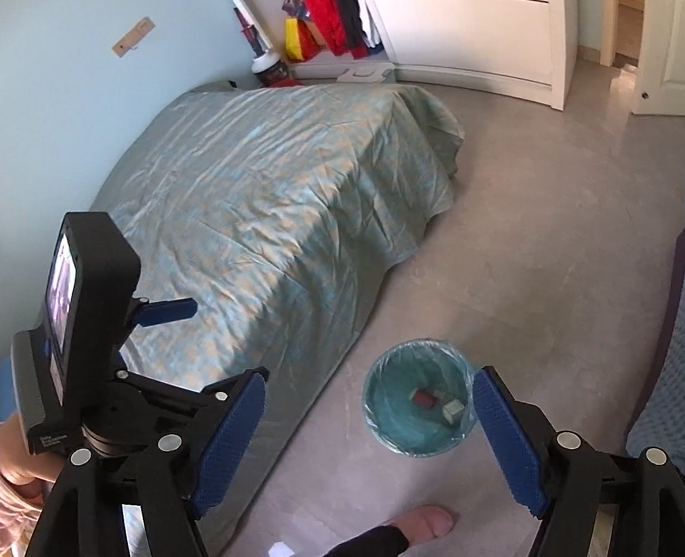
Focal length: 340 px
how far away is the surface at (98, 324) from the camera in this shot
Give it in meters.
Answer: The camera is 0.111 m from the surface at (98, 324).
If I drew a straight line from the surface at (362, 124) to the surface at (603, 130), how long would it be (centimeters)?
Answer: Around 104.2 cm.
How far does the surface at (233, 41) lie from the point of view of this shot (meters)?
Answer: Maybe 1.573 m.
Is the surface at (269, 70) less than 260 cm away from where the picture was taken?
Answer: yes
